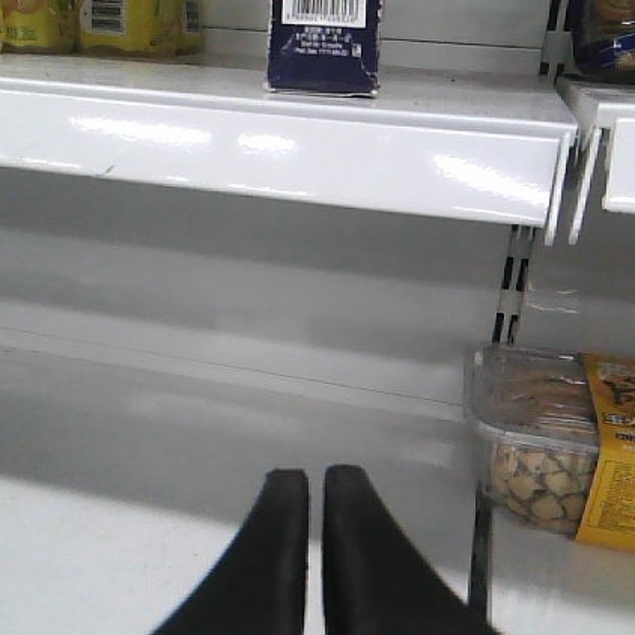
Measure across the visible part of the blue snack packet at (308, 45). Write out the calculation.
True size ≈ 4.2 cm
Endpoints: (270, 44), (378, 48)
Apparent size = √((378 − 270)² + (48 − 44)²) = 108 px
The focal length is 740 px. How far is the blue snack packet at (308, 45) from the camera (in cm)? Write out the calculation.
Depth = focal length × true size ÷ apparent size = 740 × 4.2 ÷ 108 = 28.8 cm
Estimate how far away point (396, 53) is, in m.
0.566
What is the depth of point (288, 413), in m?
0.671
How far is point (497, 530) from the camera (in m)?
0.528
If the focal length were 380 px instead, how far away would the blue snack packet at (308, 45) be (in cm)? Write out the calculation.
Depth = focal length × true size ÷ apparent size = 380 × 4.2 ÷ 108 = 14.8 cm
